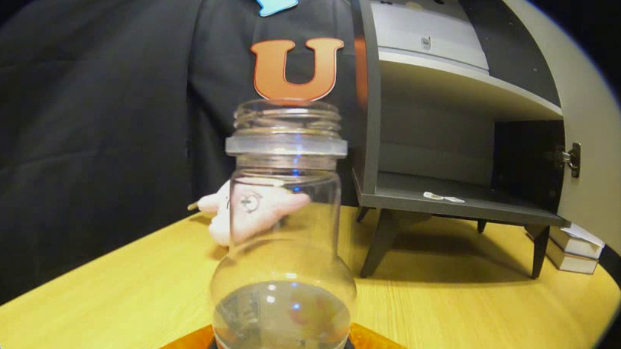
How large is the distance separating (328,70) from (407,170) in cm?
46.0

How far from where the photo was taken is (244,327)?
0.222ft

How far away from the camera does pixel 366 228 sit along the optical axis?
0.48 meters

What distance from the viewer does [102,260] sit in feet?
0.82

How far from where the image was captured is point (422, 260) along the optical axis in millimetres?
339

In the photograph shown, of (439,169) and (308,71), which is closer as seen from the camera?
(439,169)

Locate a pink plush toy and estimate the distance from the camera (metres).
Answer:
(251,209), 0.082 metres

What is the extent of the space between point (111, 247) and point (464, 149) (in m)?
0.98

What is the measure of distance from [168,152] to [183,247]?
521 millimetres

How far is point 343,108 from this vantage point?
2.412ft

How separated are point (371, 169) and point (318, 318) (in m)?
0.21

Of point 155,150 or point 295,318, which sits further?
point 155,150

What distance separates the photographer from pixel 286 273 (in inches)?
3.08

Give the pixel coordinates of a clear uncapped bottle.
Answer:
(282,282)

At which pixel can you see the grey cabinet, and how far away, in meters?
(450, 114), 0.460 meters

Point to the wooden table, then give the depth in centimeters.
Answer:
(106, 305), 16.1 centimeters

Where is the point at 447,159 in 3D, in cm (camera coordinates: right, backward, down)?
(29.7, -47.6, -4.8)

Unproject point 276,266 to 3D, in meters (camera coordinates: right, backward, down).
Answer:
(-0.012, -0.079, 0.036)

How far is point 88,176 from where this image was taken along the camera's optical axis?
0.47 meters

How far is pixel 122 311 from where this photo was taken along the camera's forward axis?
6.26 inches

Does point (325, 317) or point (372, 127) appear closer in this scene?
point (325, 317)
